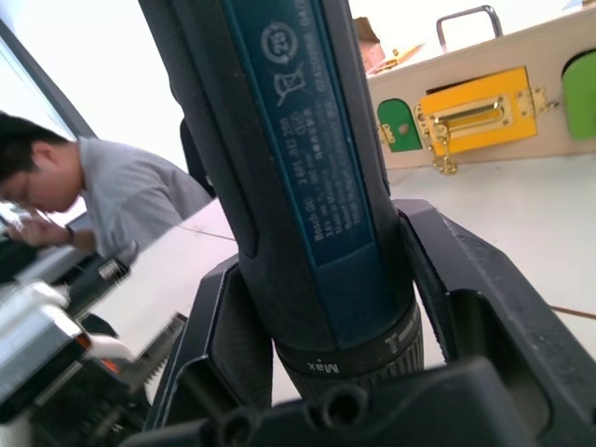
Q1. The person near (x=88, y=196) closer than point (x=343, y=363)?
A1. no

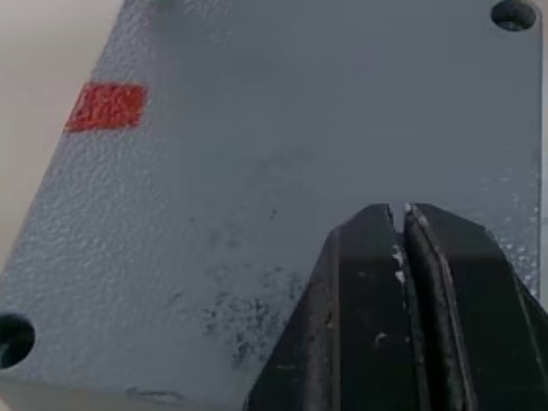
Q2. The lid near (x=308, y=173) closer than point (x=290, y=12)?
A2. yes

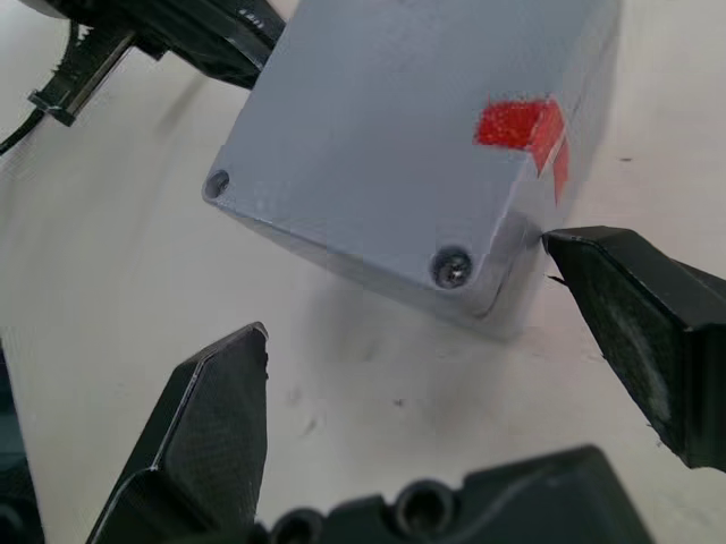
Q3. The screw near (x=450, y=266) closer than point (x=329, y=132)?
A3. yes

